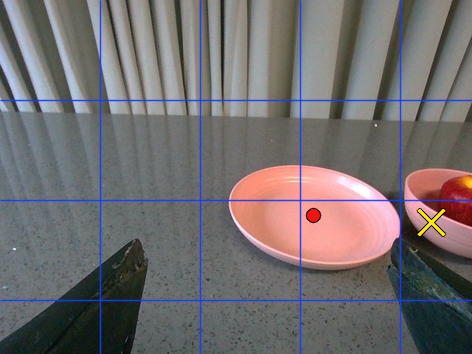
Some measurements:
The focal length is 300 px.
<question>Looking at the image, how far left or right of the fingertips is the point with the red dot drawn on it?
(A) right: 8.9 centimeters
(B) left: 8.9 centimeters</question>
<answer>(A) right: 8.9 centimeters</answer>
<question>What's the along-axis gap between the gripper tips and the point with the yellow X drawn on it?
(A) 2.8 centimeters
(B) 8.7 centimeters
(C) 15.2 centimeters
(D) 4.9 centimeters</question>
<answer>(C) 15.2 centimeters</answer>
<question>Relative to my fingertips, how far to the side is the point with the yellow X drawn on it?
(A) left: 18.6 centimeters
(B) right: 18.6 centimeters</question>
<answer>(B) right: 18.6 centimeters</answer>
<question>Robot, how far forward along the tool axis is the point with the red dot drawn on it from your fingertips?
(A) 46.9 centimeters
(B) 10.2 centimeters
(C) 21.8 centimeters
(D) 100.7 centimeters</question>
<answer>(C) 21.8 centimeters</answer>
